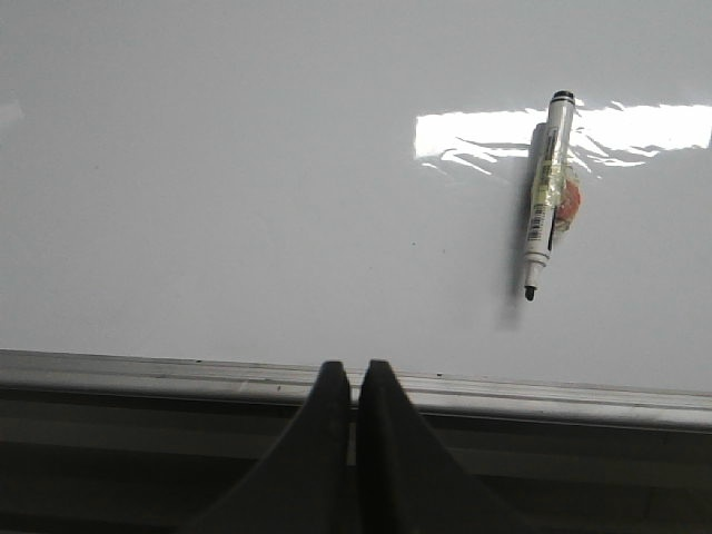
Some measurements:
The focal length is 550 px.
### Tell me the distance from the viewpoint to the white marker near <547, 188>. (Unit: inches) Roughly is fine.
The estimated depth of the white marker near <547, 188> from the camera is 13 in.

